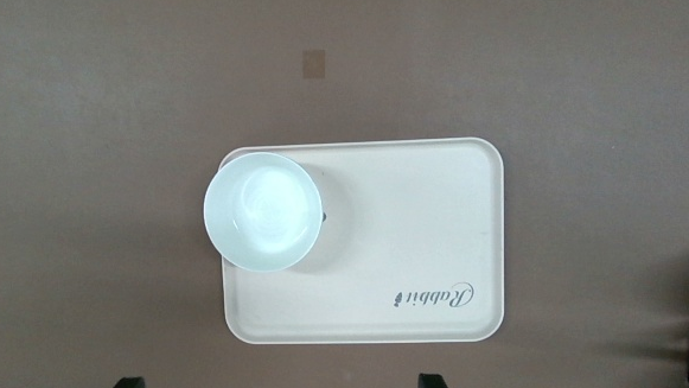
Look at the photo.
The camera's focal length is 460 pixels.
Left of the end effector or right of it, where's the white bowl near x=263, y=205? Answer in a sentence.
Relative to the gripper, the white bowl near x=263, y=205 is on the left.
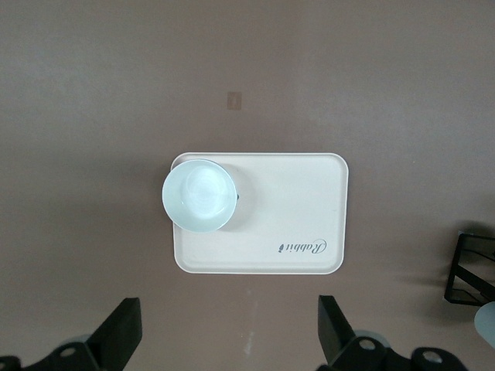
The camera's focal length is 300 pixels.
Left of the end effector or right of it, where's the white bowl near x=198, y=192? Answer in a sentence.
Relative to the gripper, the white bowl near x=198, y=192 is on the left.
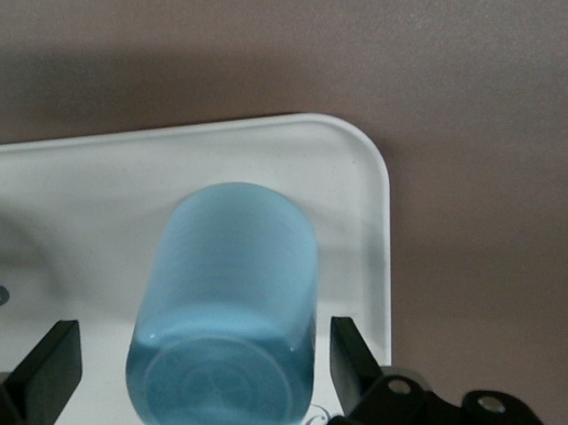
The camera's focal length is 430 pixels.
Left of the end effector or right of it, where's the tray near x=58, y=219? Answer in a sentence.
Relative to the gripper, the tray near x=58, y=219 is on the left.
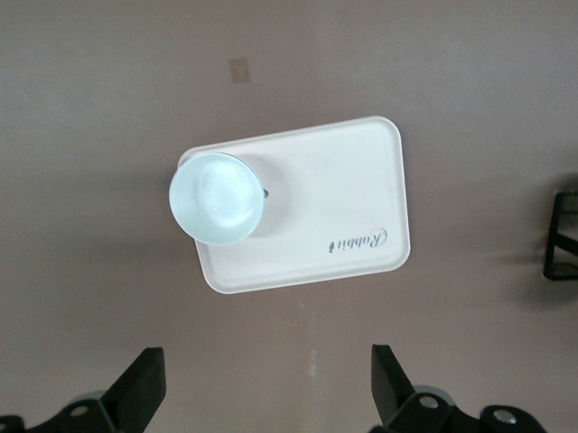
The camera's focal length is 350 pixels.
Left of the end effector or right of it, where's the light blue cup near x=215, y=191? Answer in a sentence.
Relative to the gripper, the light blue cup near x=215, y=191 is on the left.
